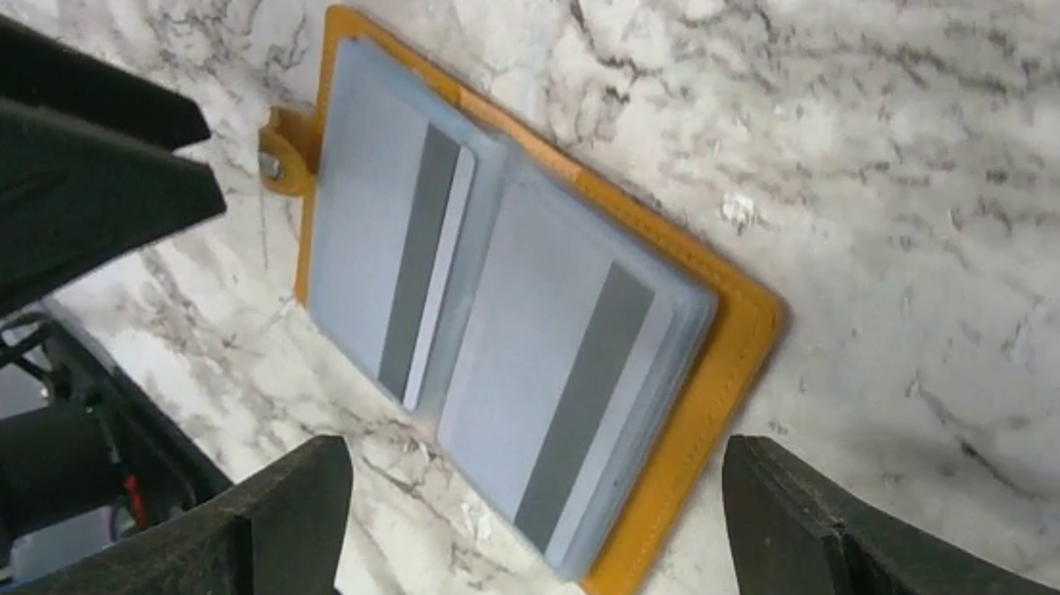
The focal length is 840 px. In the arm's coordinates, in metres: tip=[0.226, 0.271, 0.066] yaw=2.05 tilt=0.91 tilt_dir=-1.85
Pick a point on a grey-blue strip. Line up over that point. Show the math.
Grey-blue strip: pixel (623, 296)
Going straight down, the gripper lands at: (689, 385)
Gap right in the picture: about -0.017 m
Gap up in the picture: about 0.018 m
Picture right, in the arm's axes = (cos(yaw), sin(yaw)) = (cos(2.05), sin(2.05)) = (-0.461, 0.887)
Picture up, in the arm's axes = (-sin(yaw), cos(yaw)) = (-0.887, -0.461)
Move = gap right * picture right + gap up * picture up = -0.017 * (-0.461, 0.887) + 0.018 * (-0.887, -0.461) = (-0.008, -0.023) m
New position = tip + move = (0.226, 0.271) + (-0.008, -0.023) = (0.218, 0.248) m
Length of the move = sqrt((-0.008)^2 + (-0.023)^2) = 0.024 m
Lined up already (within 0.02 m)? 0.024 >= 0.02, so no
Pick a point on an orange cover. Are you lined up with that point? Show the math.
Orange cover: pixel (747, 323)
Going straight down, the gripper lands at: (689, 385)
Gap right in the picture: about 0.011 m
Gap up in the picture: about 0.015 m
Picture right, in the arm's axes = (cos(yaw), sin(yaw)) = (cos(2.05), sin(2.05)) = (-0.461, 0.887)
Picture up, in the arm's axes = (-sin(yaw), cos(yaw)) = (-0.887, -0.461)
Move = gap right * picture right + gap up * picture up = 0.011 * (-0.461, 0.887) + 0.015 * (-0.887, -0.461) = (-0.018, 0.003) m
New position = tip + move = (0.226, 0.271) + (-0.018, 0.003) = (0.208, 0.274) m
Length of the move = sqrt((-0.018)^2 + 0.003^2) = 0.018 m
Lined up (within 0.02 m)? 0.018 < 0.02, so yes
